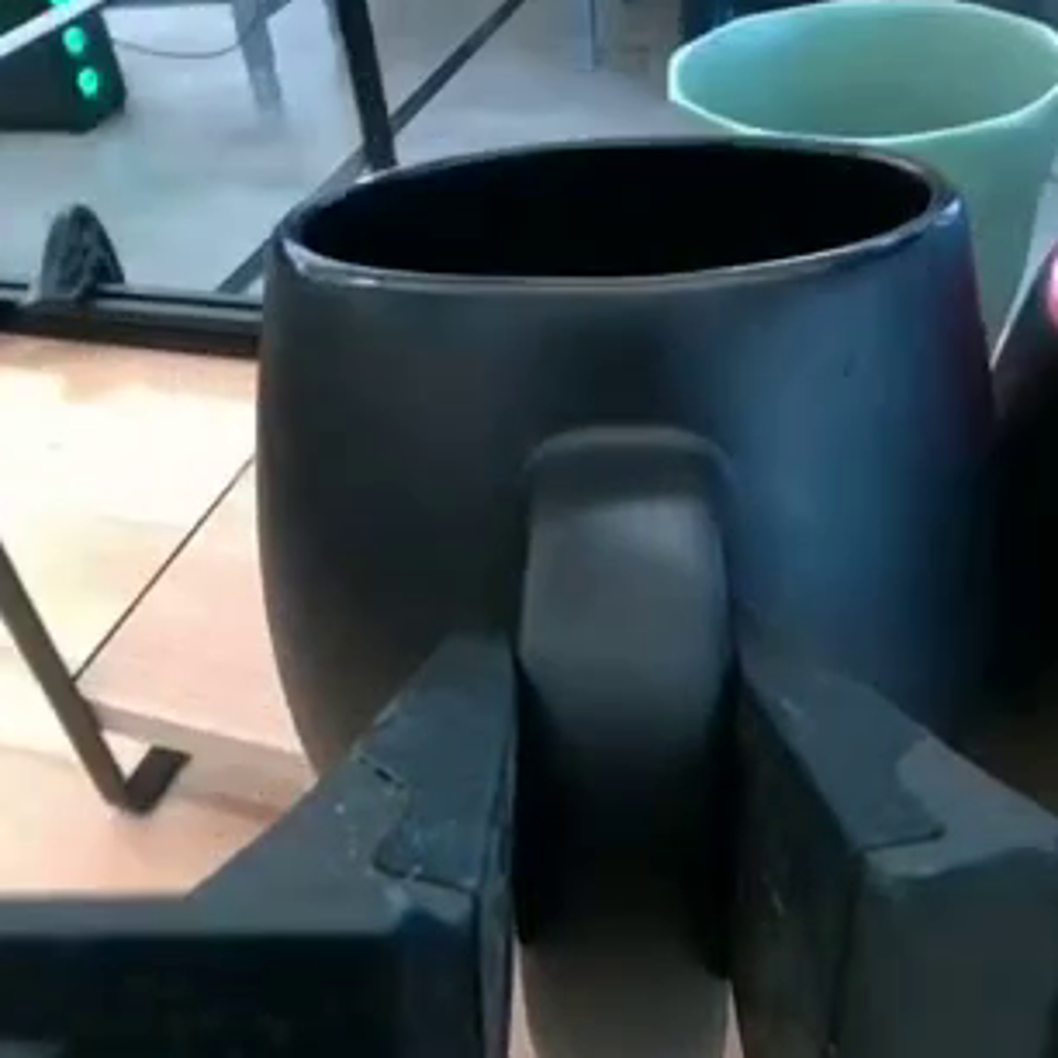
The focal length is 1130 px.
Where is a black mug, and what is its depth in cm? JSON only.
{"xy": [627, 382], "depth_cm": 11.1}
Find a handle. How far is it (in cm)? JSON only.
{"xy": [627, 572], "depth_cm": 9.6}
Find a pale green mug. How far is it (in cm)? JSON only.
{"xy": [924, 77], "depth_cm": 28.3}
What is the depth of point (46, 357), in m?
0.488
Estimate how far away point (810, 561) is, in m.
0.115
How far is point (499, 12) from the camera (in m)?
3.636
